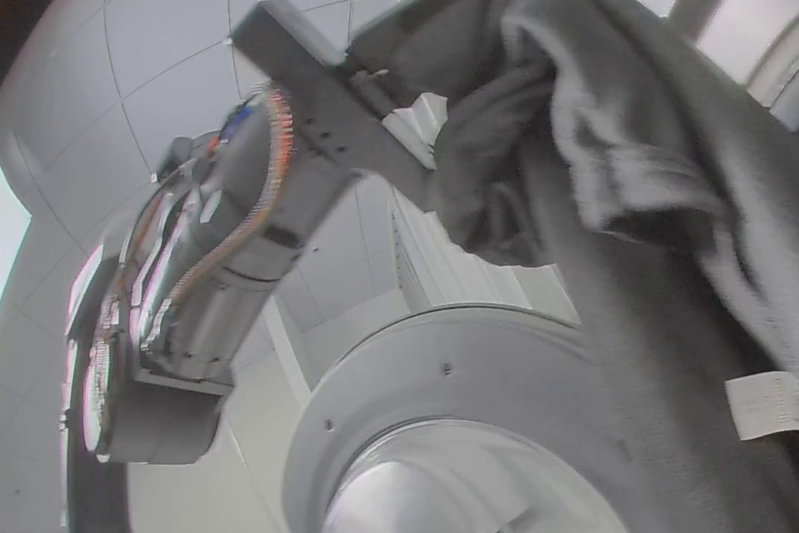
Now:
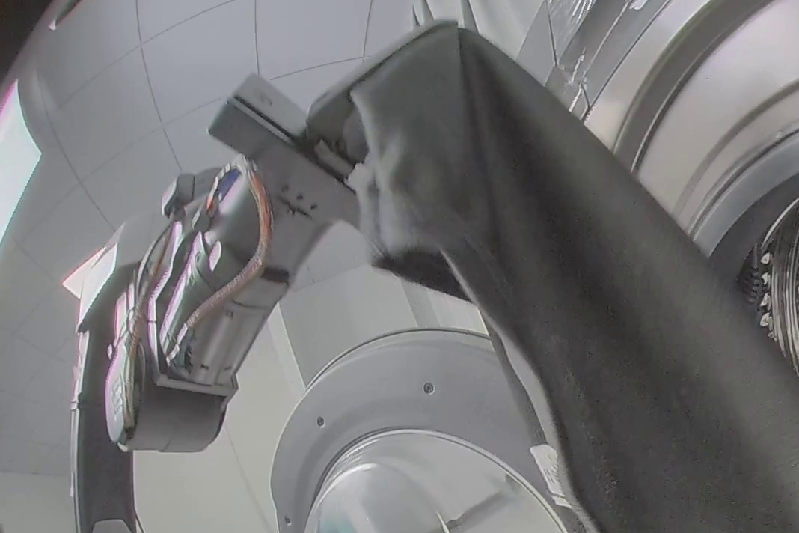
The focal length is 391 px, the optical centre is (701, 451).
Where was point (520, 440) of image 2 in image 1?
[559, 413]
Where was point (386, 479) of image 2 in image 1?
[406, 480]
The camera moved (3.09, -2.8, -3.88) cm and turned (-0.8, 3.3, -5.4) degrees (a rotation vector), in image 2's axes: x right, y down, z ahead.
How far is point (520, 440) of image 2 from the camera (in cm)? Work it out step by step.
Match in image 1: (559, 413)
Lens distortion: too large to triangulate
Depth by eye ≈ 29.4 cm
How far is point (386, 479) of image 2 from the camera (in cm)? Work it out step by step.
Match in image 1: (406, 480)
Lens distortion: too large to triangulate
Depth by eye ≈ 28.4 cm
